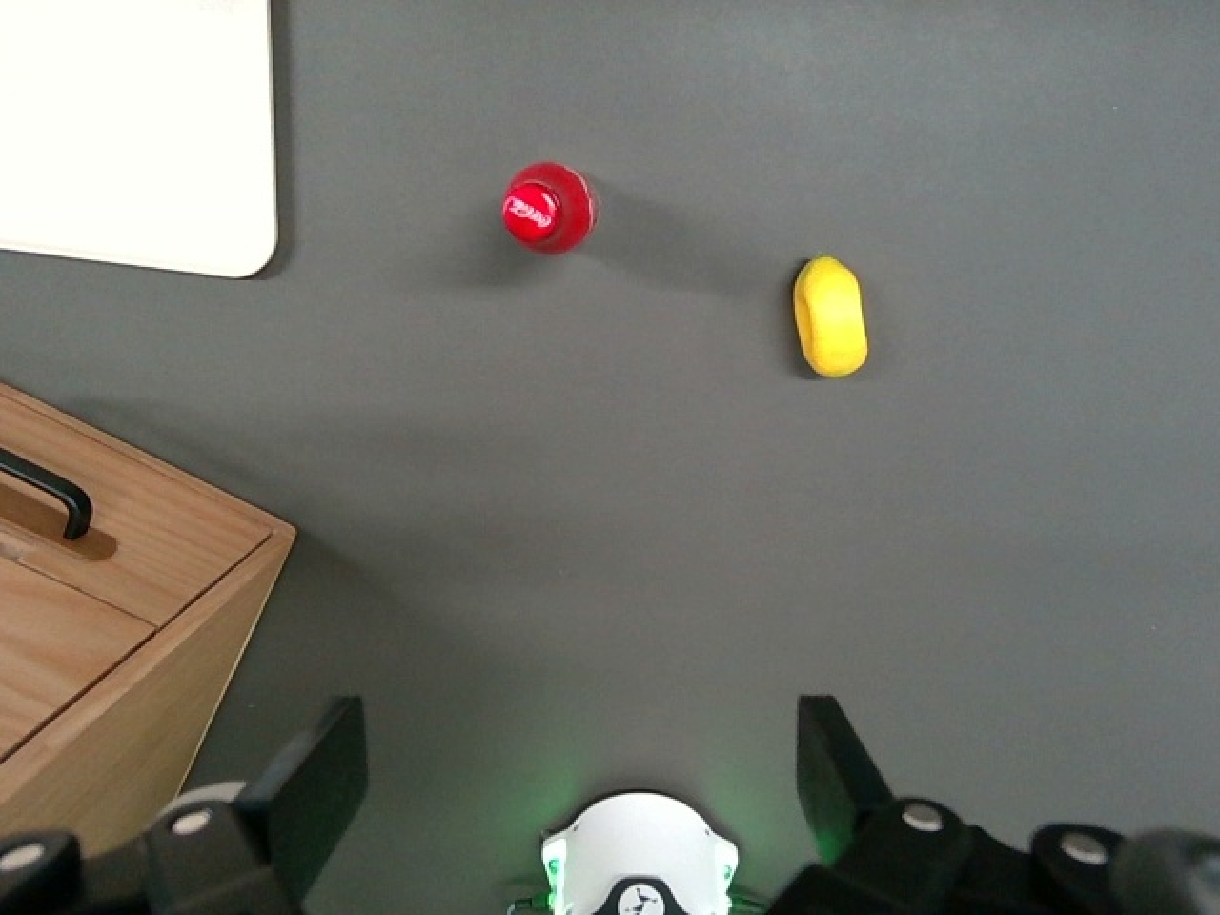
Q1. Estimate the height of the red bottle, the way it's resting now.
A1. 181 mm

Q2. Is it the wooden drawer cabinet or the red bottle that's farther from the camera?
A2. the wooden drawer cabinet

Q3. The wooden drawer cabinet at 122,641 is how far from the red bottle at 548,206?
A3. 346 mm

